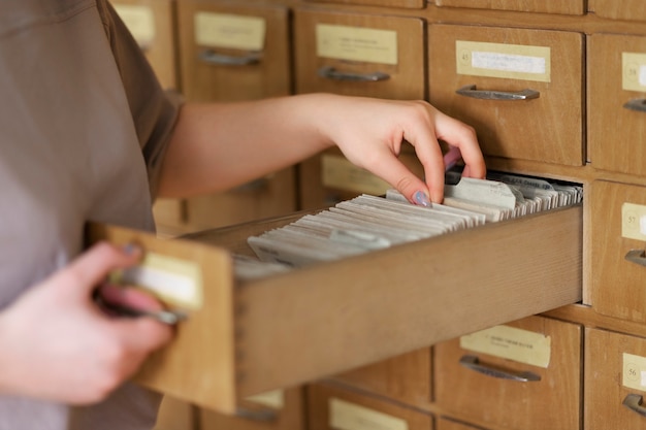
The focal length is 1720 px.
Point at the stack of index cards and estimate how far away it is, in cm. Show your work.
Pixel: (406, 220)
Edges: (254, 251), (579, 189)
Size in pixels = √((579 − 254)² + (251 − 189)²) = 331 px
True size ≈ 27.9 cm
Depth = focal length × true size ÷ size in pixels = 1720 × 27.9 ÷ 331 = 145.0 cm
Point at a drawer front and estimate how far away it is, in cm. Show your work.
Pixel: (507, 78)
Edges: (430, 39), (581, 132)
Size in pixels = √((581 − 430)² + (132 − 39)²) = 177 px
True size ≈ 16.1 cm
Depth = focal length × true size ÷ size in pixels = 1720 × 16.1 ÷ 177 = 156.5 cm
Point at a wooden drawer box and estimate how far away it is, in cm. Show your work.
Pixel: (353, 304)
Edges: (147, 362), (580, 259)
Size in pixels = √((580 − 147)² + (362 − 259)²) = 445 px
True size ≈ 34.8 cm
Depth = focal length × true size ÷ size in pixels = 1720 × 34.8 ÷ 445 = 134.5 cm
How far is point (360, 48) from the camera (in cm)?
168.9
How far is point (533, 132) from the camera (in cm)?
156.5
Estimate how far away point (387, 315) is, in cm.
136.1
